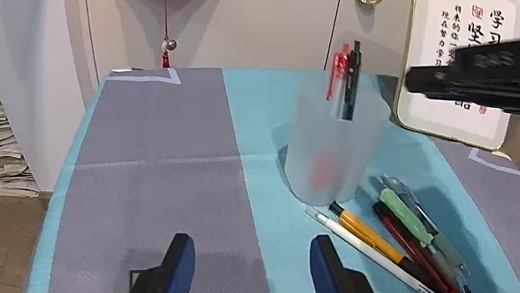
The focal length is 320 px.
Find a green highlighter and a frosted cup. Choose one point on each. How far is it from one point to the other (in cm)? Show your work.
Green highlighter: pixel (411, 223), depth ≈ 25.7 cm
Frosted cup: pixel (331, 152), depth ≈ 24.6 cm
Offset across the image ≈ 10.1 cm
Depth offset = 25.7 − 24.6 = 1.1 cm
Total distance = √(offset across the image² + depth offset²) = √(10.1² + 1.1²) = 10.2 cm
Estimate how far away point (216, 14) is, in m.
0.590
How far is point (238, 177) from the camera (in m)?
0.299
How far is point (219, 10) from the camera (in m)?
0.586
